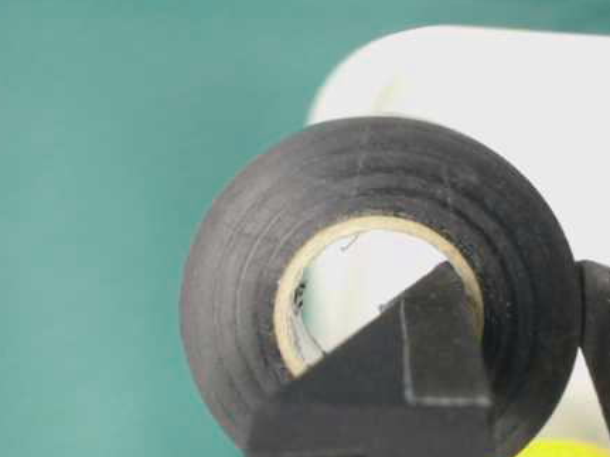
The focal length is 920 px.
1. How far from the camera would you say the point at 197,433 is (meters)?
Looks like 0.243 m.
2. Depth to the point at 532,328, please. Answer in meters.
0.155 m, roughly.
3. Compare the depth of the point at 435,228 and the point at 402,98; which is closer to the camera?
the point at 435,228
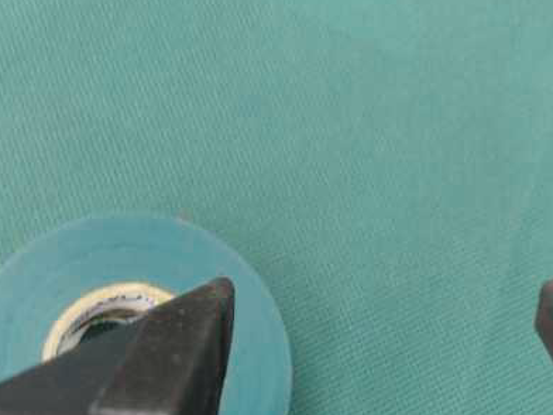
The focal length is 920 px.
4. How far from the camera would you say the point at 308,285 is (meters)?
Looks like 0.226 m.
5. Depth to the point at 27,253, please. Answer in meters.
0.195 m, roughly.
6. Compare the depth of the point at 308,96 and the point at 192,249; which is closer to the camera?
the point at 192,249
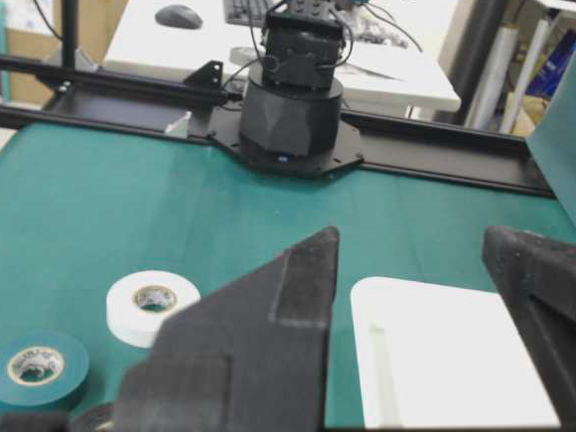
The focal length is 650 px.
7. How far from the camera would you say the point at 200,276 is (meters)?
Looks like 0.606 m.
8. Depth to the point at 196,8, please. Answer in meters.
1.741 m, roughly.
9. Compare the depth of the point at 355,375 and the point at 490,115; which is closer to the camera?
the point at 355,375
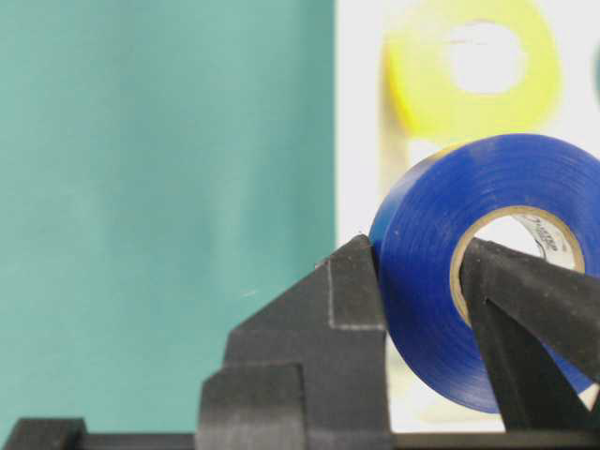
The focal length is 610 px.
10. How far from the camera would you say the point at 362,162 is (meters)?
Looks like 0.257 m.
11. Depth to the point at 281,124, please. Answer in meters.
0.259 m, roughly.
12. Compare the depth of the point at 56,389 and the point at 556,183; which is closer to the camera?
the point at 556,183
